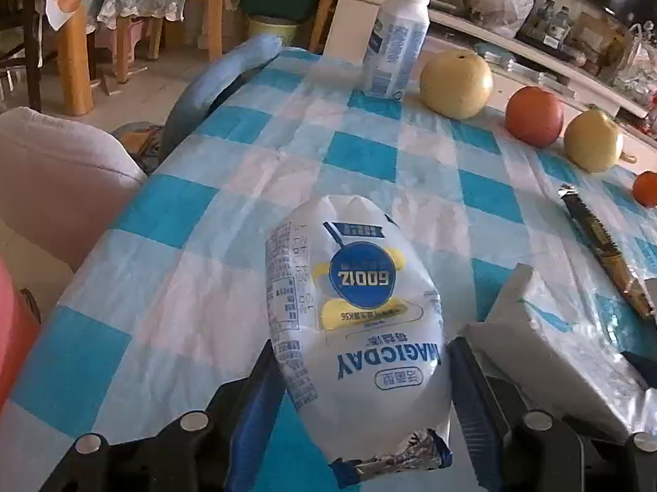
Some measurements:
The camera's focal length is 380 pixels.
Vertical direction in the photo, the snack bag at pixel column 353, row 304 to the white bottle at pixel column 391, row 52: up.
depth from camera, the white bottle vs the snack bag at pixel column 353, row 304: farther
